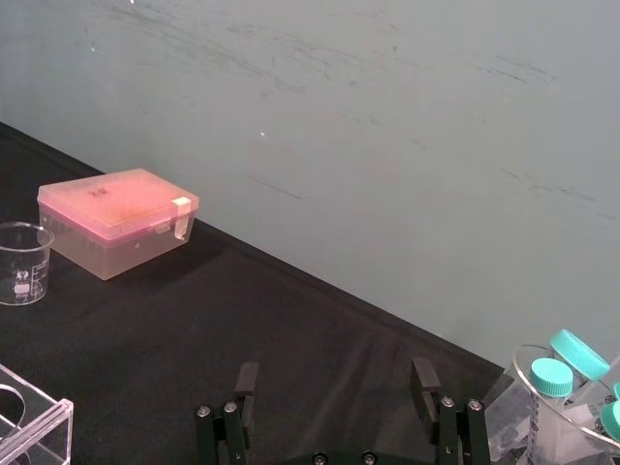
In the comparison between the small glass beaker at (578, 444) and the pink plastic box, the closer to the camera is the small glass beaker.
